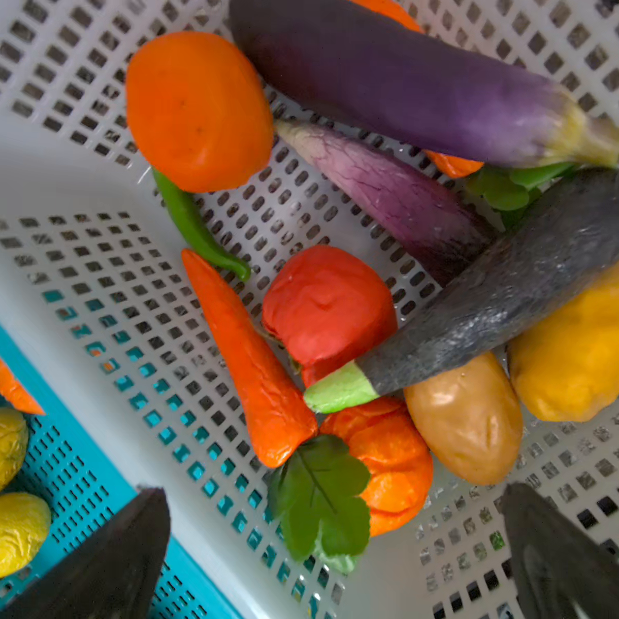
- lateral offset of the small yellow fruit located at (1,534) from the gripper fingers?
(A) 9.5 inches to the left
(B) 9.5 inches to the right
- A
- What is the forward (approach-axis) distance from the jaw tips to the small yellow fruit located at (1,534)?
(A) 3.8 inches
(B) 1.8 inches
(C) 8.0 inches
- A
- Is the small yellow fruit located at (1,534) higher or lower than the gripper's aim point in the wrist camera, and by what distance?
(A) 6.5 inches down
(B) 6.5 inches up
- A
